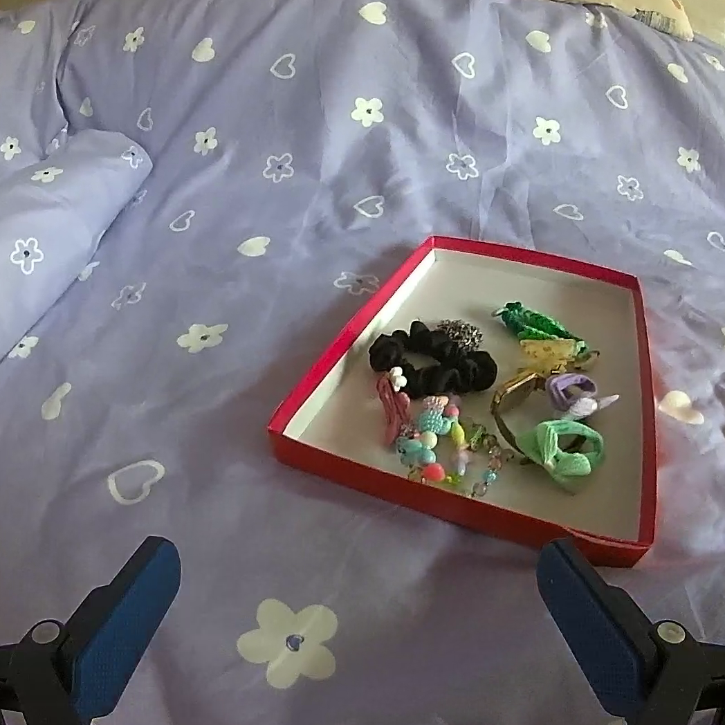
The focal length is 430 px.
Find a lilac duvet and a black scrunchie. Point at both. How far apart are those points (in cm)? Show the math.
Lilac duvet: at (103, 218), depth: about 45.6 cm
Black scrunchie: at (461, 372), depth: about 26.6 cm
Difference in the image plane: about 47.7 cm
Depth difference = 45.6 - 26.6 = 19.0 cm
Distance = sqrt(difference in the image plane^2 + depth difference^2) = sqrt(47.7^2 + 19.0^2) = 51.3 cm
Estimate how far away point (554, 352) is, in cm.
26.3
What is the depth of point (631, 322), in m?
0.31
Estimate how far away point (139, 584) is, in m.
0.08
